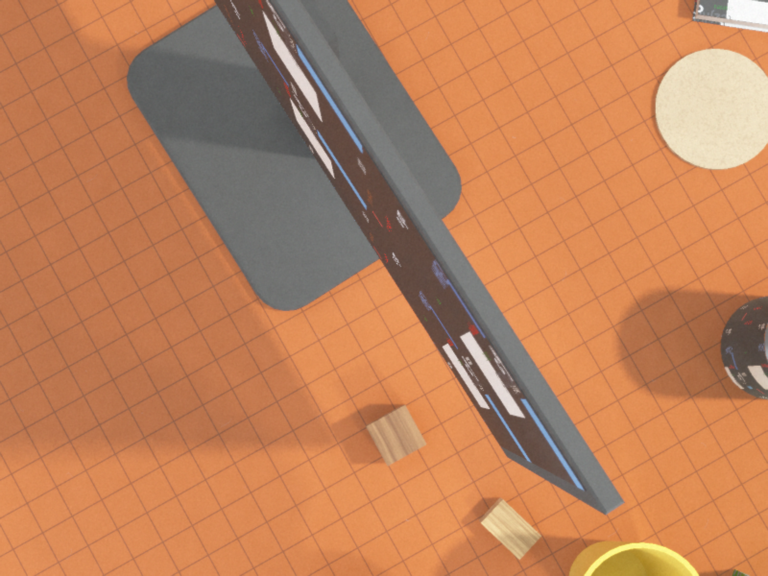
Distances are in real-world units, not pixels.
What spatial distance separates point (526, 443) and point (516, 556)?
338mm

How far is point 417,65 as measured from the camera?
902mm

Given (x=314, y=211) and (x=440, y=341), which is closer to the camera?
(x=440, y=341)

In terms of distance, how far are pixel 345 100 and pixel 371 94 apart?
0.465m

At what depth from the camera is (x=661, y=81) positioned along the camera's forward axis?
89.9cm

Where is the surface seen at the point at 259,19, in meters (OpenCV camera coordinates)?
(-0.053, -0.115, 0.529)

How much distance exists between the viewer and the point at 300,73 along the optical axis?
0.497 metres

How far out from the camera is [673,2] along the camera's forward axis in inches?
35.69

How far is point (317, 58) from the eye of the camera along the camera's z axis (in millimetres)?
432

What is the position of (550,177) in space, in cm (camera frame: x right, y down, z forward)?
(12.1, -8.1, 89.6)

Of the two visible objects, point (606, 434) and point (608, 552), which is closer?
point (608, 552)

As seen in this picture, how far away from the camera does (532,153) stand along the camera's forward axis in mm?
898

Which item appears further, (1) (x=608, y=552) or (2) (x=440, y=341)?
(1) (x=608, y=552)

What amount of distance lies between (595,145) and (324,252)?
212 millimetres

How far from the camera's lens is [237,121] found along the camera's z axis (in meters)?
0.888

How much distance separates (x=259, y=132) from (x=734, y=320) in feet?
1.188

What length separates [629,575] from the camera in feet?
2.857
